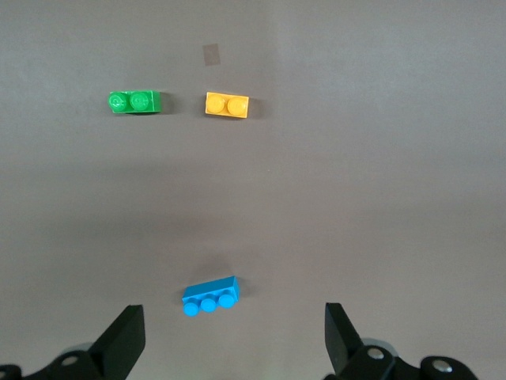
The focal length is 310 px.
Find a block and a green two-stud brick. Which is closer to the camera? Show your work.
Block: at (206, 296), depth ≈ 54.0 cm
Green two-stud brick: at (139, 100), depth ≈ 43.5 cm
Compare the depths: 43.5 < 54.0
Closer to the camera: green two-stud brick
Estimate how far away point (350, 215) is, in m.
0.537
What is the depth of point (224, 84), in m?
0.480
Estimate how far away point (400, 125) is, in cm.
49.7
